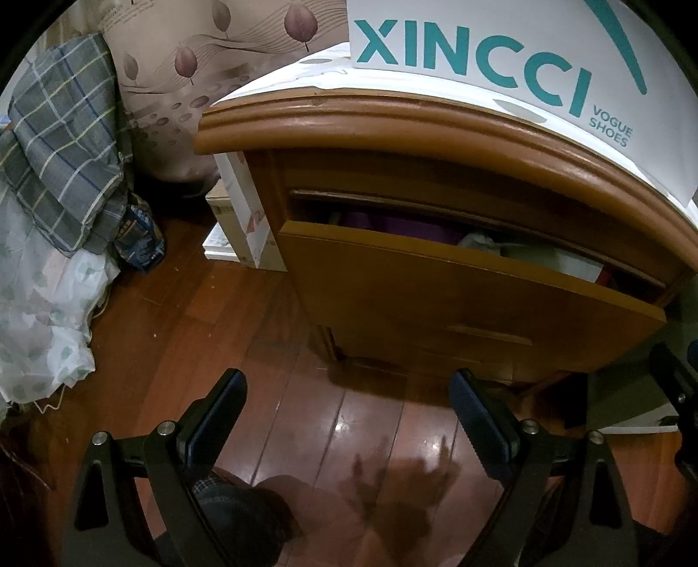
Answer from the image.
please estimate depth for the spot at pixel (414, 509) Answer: The distance from the camera to the spot at pixel (414, 509) is 36.3 cm.
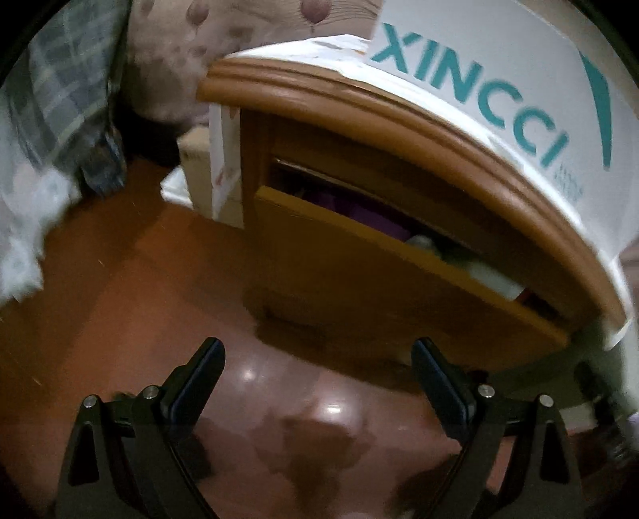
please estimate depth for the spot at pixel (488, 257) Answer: The distance from the camera to the spot at pixel (488, 257) is 19.6 cm.
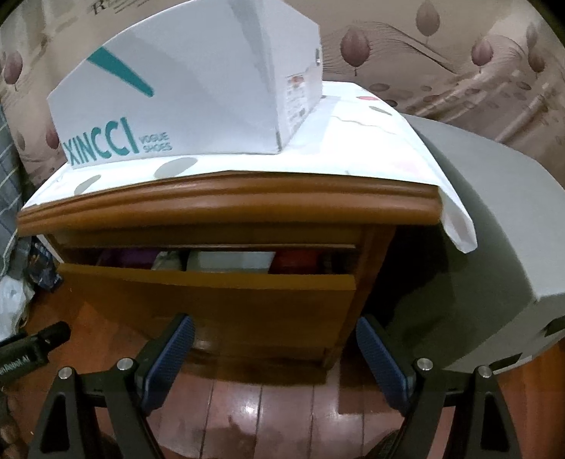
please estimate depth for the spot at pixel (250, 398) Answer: The distance from the camera to the spot at pixel (250, 398) is 41.0 cm.
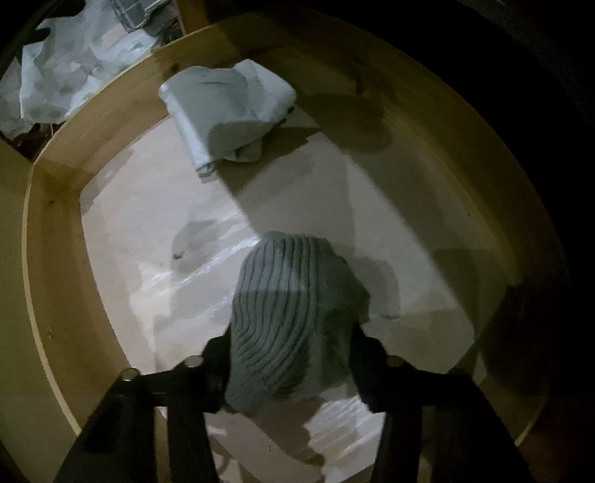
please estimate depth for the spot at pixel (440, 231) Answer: The distance from the camera to the spot at pixel (440, 231) is 12.3 cm.
